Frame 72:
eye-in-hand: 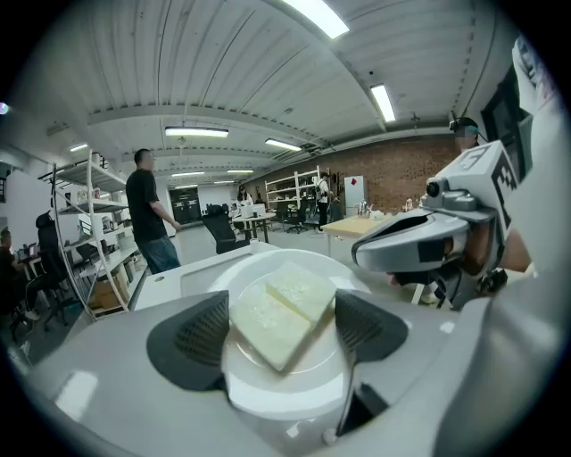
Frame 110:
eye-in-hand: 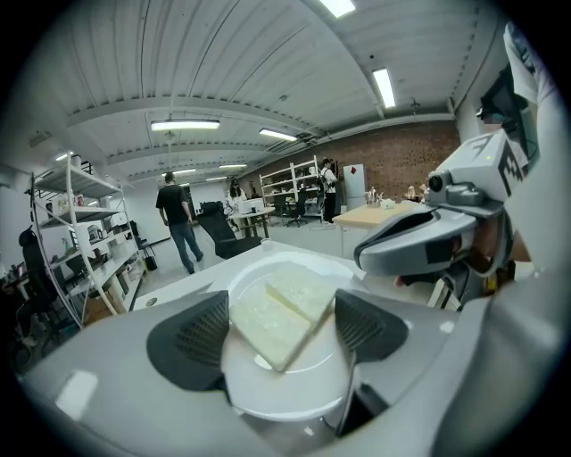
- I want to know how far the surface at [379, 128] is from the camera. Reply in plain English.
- 2.54 m or so.
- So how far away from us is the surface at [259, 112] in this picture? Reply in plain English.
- It's 2.06 m away.
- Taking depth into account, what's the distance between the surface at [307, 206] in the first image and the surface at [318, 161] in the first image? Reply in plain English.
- approx 1.71 m
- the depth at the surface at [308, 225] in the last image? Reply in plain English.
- 3.62 m.
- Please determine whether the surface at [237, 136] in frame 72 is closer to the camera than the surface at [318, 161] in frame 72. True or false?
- true
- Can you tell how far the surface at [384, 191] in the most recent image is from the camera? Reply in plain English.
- Around 2.97 m.
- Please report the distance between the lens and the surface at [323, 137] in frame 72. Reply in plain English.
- Around 3.42 m.
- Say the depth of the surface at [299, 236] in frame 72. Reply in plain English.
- It's roughly 3.46 m from the lens.
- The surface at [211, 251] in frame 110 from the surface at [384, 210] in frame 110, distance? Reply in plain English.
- Estimated: 3.29 m.
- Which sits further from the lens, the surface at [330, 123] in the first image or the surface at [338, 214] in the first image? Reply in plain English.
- The surface at [338, 214] in the first image.
